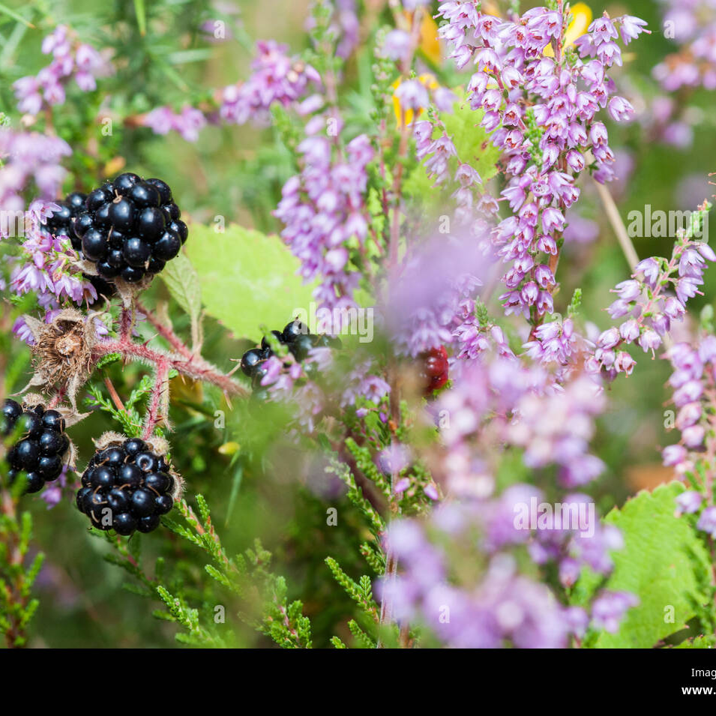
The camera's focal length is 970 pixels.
**Question:** Give the 3D distance separating the blackberry at 122,229 and the green serrated leaf at 663,562.
**Answer:** Approx. 10 cm.

**Question:** Give me the depth of the green serrated leaf at 663,562.
**Answer:** Approx. 16 cm.

**Question:** How far away does the blackberry at 122,229 sit from the point where this was shot?
**Answer:** Approx. 15 cm.

**Question:** camera to the pink heather flower at 327,214 distance pls
**Answer:** Approx. 14 cm.

**Question:** Please determine how far apart the pink heather flower at 327,214 and the surface at 45,355 are.
**Answer:** Approx. 5 cm.

**Question:** What's the z-distance of the dried sepal on berry at 63,352 from the camera?
**Answer:** Approx. 15 cm.

**Question:** Distance of the surface at 67,579 from the lens?
**Answer:** Approx. 23 cm.

